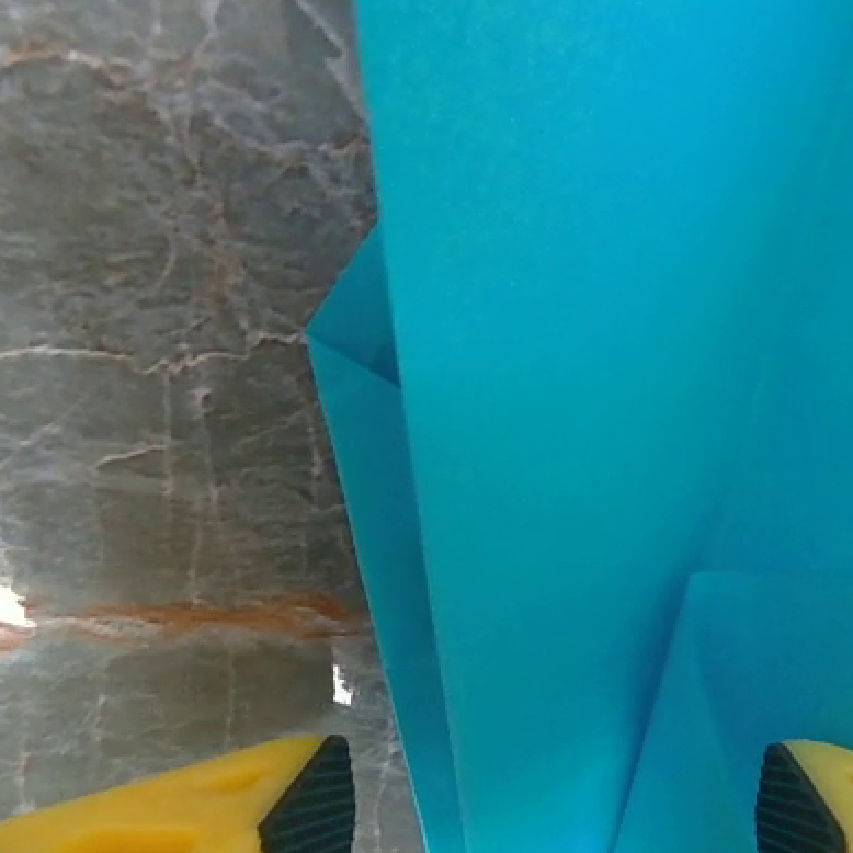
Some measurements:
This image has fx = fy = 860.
Relative to my fingertips, how far to the side is the cyan-blue paper seen at (722, 373)? (in millimeters) Positive means left.
-19
For this image, determine the depth of the cyan-blue paper seen at (722, 373). (in millimeters)
100
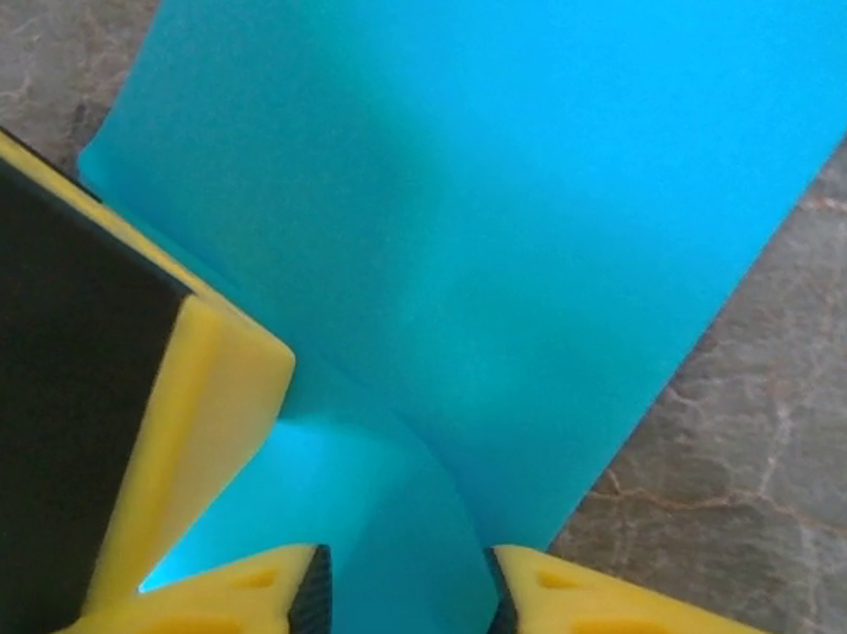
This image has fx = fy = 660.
Relative to my fingertips, how far to the side is the paper seen at (535, 181)? (in millimeters) Use signs: + is left.
-17
For this image, determine the depth of the paper seen at (535, 181). (in millimeters)
89
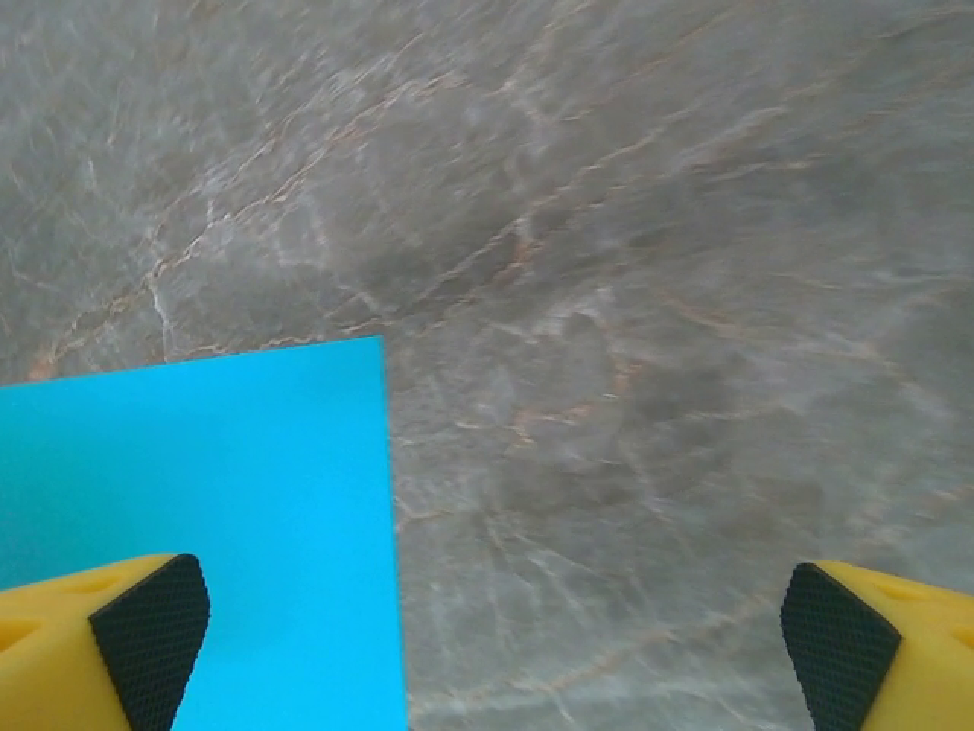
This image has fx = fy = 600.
Relative to my fingertips, how far to the side is the sheet seen at (197, 472)? (in millimeters) Positive means left.
+102
For this image, determine the depth of the sheet seen at (197, 472). (in millimeters)
203
